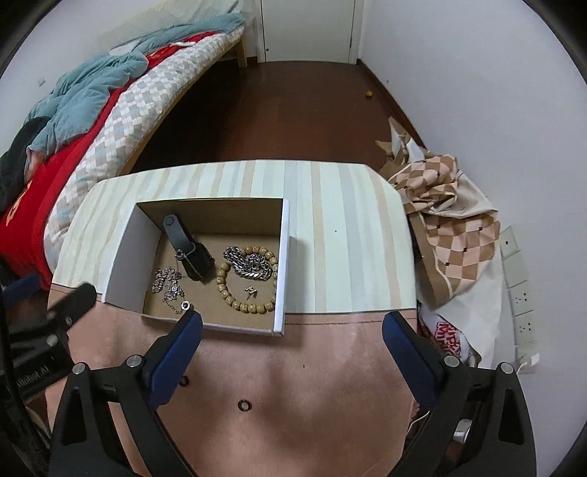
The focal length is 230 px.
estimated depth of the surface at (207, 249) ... 25.6 cm.
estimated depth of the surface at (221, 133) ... 103.2 cm.
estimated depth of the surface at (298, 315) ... 22.5 cm.
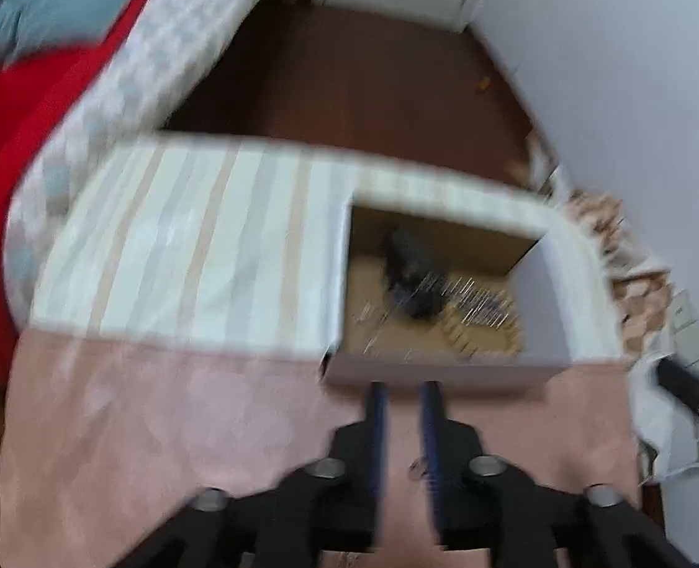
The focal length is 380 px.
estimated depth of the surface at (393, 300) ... 30.7 cm.
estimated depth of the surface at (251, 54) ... 129.2 cm.
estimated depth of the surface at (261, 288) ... 29.7 cm.
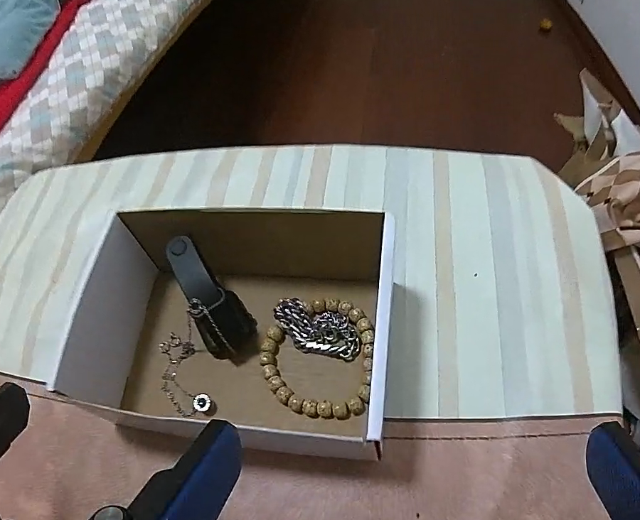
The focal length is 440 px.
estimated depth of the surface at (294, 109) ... 110.9 cm.
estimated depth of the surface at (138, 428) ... 24.7 cm.
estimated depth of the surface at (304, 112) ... 109.9 cm.
